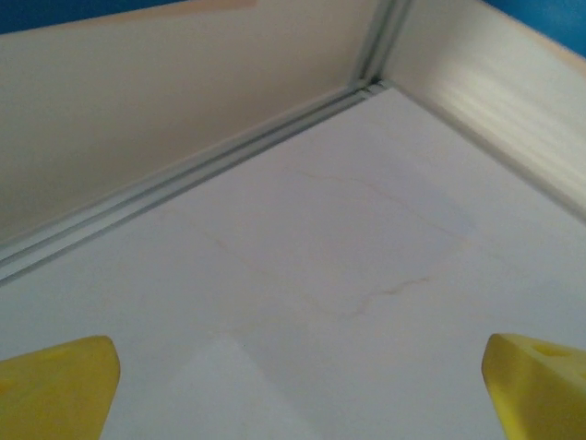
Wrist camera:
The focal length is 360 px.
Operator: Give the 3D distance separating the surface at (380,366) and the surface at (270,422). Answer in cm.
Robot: 9.0 cm
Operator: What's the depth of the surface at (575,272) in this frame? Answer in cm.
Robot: 36.9 cm
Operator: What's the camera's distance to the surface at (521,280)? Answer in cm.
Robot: 34.7 cm
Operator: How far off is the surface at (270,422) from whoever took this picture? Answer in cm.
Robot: 23.3 cm
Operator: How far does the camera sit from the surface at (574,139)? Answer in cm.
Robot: 41.7 cm
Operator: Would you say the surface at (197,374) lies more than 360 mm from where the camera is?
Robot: no
